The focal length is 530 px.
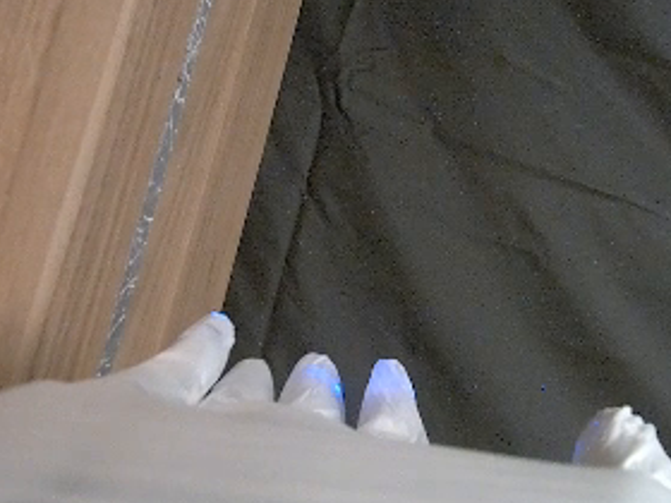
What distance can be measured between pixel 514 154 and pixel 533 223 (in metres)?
0.08

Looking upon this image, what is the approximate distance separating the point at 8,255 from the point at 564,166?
581 mm

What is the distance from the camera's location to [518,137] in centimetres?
62.6

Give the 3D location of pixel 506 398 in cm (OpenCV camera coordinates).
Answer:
(18.4, 14.6, 54.8)

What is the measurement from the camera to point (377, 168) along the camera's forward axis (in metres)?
0.60

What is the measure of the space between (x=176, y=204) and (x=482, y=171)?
381mm

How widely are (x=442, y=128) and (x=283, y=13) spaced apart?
0.662 feet

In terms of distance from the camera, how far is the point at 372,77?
0.63m

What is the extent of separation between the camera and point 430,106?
62.7 centimetres

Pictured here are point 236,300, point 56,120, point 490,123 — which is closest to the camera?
point 56,120

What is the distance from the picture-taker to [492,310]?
1.876 feet

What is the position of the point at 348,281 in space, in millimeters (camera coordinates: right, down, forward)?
(15, 31, 568)

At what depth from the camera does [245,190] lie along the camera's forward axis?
0.54 metres

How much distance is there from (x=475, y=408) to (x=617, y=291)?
0.677 ft

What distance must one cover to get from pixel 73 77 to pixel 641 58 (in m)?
0.67

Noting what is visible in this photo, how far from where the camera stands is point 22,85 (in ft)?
0.60

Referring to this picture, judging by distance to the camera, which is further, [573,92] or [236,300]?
[573,92]

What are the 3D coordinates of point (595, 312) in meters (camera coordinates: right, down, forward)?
(0.289, 0.064, 0.579)

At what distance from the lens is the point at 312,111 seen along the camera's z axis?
614 millimetres

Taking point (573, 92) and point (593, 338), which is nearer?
point (593, 338)

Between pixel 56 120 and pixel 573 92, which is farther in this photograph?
pixel 573 92

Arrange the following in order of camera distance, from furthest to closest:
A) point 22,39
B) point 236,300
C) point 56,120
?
point 236,300 → point 56,120 → point 22,39

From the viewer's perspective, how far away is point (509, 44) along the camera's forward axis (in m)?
0.66
